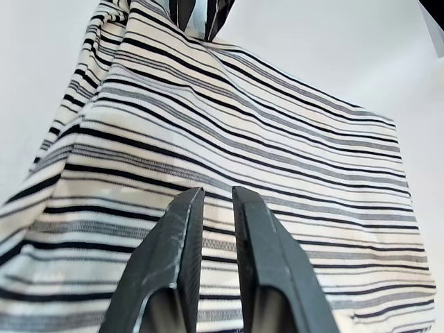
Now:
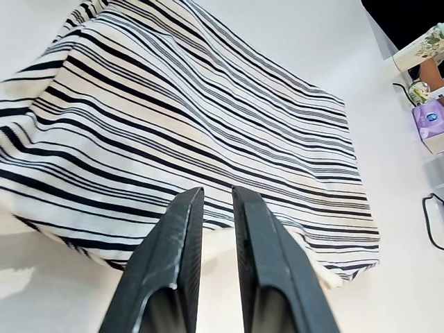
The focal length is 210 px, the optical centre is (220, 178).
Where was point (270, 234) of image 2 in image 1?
on the gripper
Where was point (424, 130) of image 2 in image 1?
out of view
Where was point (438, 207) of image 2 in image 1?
out of view
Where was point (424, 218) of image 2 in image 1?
out of view
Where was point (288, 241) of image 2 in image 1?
on the gripper
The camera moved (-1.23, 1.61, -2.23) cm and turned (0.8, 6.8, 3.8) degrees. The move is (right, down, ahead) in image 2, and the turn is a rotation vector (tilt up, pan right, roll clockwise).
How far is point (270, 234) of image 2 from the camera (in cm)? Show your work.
Match in image 1: it moves with the camera, so can't triangulate
Depth: about 6.5 cm
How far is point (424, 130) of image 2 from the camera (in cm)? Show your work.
Match in image 1: out of view, so can't triangulate
Depth: about 58.4 cm
